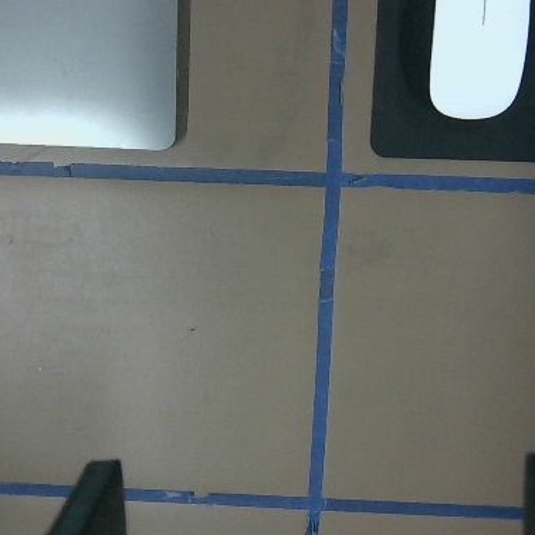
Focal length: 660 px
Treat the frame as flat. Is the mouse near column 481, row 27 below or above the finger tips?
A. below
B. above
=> B.
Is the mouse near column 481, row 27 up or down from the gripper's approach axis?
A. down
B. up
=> B.
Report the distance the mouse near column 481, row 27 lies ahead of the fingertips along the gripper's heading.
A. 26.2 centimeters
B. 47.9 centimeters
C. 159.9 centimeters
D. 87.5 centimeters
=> A.
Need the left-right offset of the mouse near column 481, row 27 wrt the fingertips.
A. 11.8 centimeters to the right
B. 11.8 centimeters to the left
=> A.
